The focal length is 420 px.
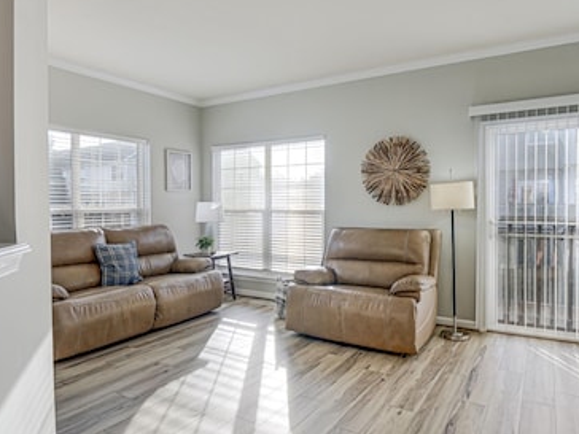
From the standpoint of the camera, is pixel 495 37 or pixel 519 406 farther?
pixel 495 37

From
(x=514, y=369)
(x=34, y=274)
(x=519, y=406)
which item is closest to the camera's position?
(x=34, y=274)

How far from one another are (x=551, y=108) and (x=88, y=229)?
4704mm

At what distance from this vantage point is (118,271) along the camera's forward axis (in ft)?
14.0

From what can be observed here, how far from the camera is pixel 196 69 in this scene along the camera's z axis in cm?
465

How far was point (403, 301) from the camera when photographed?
358 centimetres

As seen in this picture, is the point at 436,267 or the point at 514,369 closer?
the point at 514,369

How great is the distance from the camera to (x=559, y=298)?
3921mm

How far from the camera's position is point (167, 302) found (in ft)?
13.9

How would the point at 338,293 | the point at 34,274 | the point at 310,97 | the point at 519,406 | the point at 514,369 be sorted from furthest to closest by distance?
the point at 310,97 > the point at 338,293 > the point at 514,369 > the point at 519,406 > the point at 34,274

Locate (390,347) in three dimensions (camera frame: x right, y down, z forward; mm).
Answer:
(853, 1106, 3592)

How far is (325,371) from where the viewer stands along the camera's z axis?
3.27 meters

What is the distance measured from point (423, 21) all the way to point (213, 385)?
10.9 feet

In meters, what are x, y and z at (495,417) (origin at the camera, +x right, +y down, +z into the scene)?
(1.25, 1.21, 2.58)

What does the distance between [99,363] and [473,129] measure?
13.3ft

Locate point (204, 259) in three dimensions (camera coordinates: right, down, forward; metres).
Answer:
(-1.03, 0.51, 5.04)

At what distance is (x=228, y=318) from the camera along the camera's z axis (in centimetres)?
469

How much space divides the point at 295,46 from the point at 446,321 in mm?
3186

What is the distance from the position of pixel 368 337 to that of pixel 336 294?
47cm

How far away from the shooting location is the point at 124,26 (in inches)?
138

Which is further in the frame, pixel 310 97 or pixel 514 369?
pixel 310 97

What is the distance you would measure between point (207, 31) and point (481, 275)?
3.46 metres

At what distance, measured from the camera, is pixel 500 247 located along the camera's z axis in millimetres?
4167
